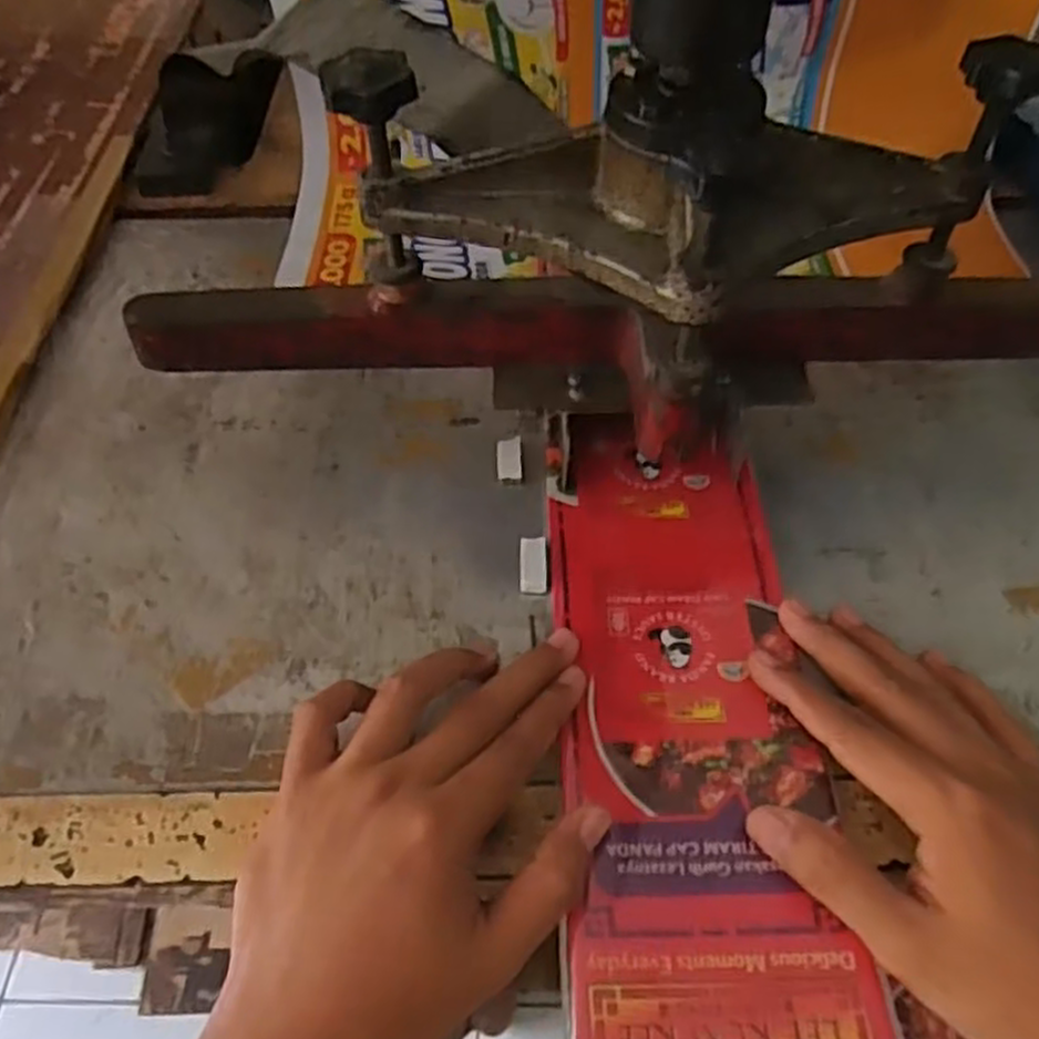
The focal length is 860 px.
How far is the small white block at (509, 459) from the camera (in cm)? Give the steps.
Edges: (508, 438), (510, 483)
Physical span ≈ 2.3 cm
Span in pixels = √((510 - 508)² + (483 - 438)²) = 45 px
Distance = focal length × physical span / span in pixels = 860 × 2.3 / 45 = 44.0 cm
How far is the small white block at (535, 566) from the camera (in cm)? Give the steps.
Edges: (533, 537), (533, 595)
Physical span ≈ 2.7 cm
Span in pixels = 595 - 537 = 58 px
Distance = focal length × physical span / span in pixels = 860 × 2.7 / 58 = 40.0 cm
